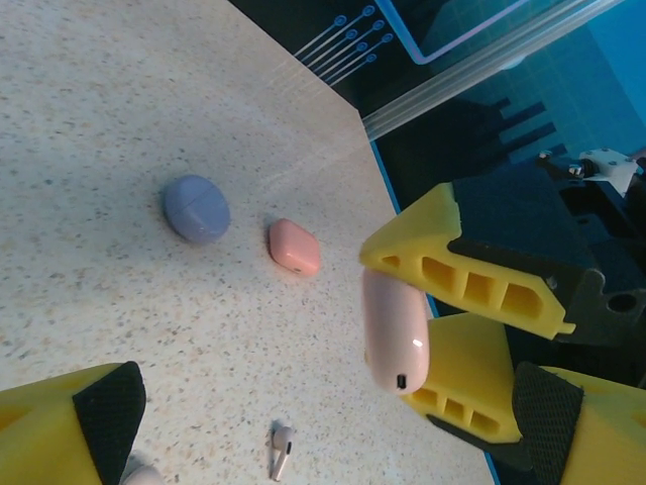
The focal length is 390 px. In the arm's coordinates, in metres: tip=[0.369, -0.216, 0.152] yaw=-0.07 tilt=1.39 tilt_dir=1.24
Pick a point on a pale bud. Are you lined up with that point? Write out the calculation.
Pale bud: pixel (281, 450)
Going straight down, the gripper lands at: (30, 475)
Offset right in the picture ≈ 0.137 m
Offset up in the picture ≈ 0.043 m
Picture right, in the arm's axes = (cos(yaw), sin(yaw)) = (cos(-0.07), sin(-0.07)) = (0.998, -0.070)
Picture up, in the arm's axes = (-sin(yaw), cos(yaw)) = (0.070, 0.998)
Move = offset right × picture right + offset up × picture up = 0.137 × (0.998, -0.070) + 0.043 × (0.070, 0.998) = (0.140, 0.033) m
New position = tip + move = (0.369, -0.216) + (0.140, 0.033) = (0.509, -0.183) m
Length of the move = √(0.140² + 0.033²) = 0.144 m
Lined up (within 0.02 m)? 0.144 ≥ 0.02, so no
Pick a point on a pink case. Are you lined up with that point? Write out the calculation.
Pink case: pixel (394, 328)
Going straight down, the gripper lands at: (30, 475)
Offset right in the picture ≈ 0.026 m
Offset up in the picture ≈ 0.027 m
Picture right, in the arm's axes = (cos(yaw), sin(yaw)) = (cos(-0.07), sin(-0.07)) = (0.998, -0.070)
Picture up, in the arm's axes = (-sin(yaw), cos(yaw)) = (0.070, 0.998)
Move = offset right × picture right + offset up × picture up = 0.026 × (0.998, -0.070) + 0.027 × (0.070, 0.998) = (0.028, 0.025) m
New position = tip + move = (0.369, -0.216) + (0.028, 0.025) = (0.397, -0.191) m
Length of the move = √(0.028² + 0.025²) = 0.038 m
Lined up (within 0.02 m)? 0.038 ≥ 0.02, so no
